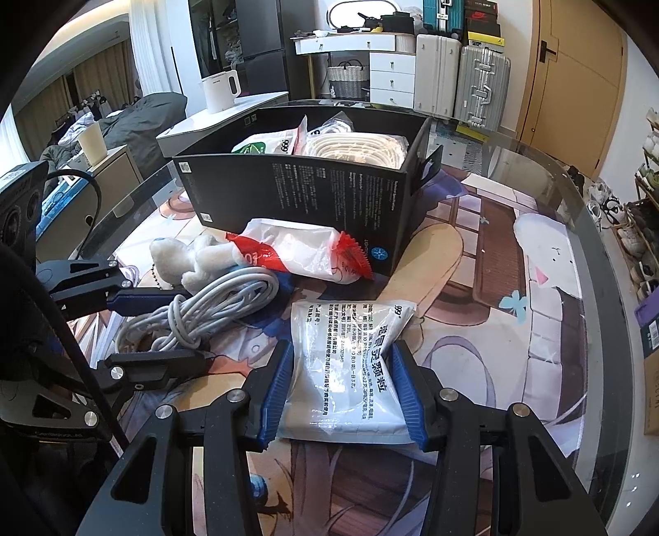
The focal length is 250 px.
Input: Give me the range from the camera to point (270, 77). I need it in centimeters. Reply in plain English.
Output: Point (270, 77) has a depth from the camera of 161.8 centimeters.
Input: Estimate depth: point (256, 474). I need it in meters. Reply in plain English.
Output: The depth of point (256, 474) is 0.093 meters.
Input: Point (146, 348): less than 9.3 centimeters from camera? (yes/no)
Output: No.
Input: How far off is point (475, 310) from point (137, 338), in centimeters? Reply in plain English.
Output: The 3D distance between point (137, 338) and point (475, 310) comes to 22.2 centimeters.
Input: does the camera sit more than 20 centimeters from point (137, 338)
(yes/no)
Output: No.
